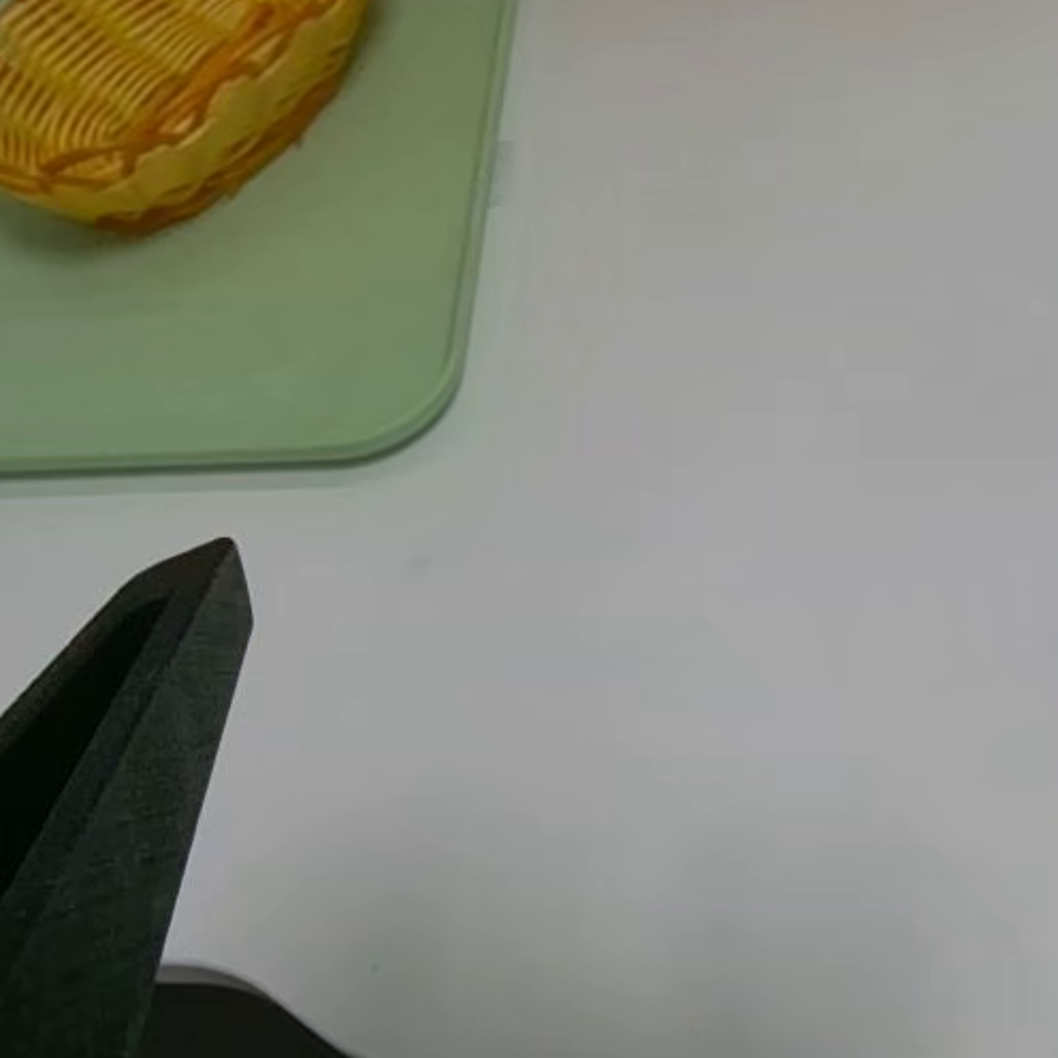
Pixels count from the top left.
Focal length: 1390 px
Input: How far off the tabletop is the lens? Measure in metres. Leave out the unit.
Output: 0.312
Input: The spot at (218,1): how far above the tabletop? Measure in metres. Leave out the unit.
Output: 0.019
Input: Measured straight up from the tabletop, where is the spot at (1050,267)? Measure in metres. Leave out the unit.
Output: 0.000
